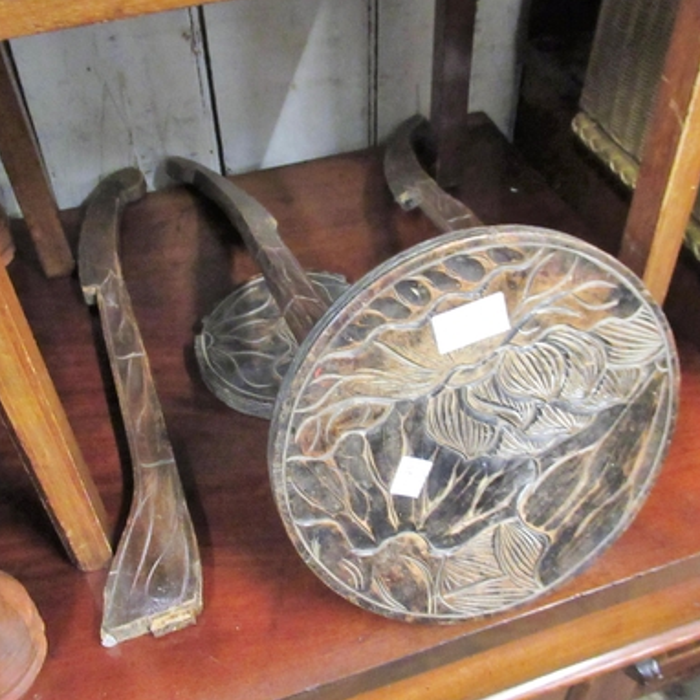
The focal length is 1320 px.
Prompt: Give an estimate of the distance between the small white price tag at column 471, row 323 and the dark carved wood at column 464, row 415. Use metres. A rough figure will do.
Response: 0.08m

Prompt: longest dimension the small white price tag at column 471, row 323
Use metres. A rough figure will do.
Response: 0.05m

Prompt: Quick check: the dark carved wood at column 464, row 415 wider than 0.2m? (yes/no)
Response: Yes

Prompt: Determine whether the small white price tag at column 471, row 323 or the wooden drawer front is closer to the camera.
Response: The small white price tag

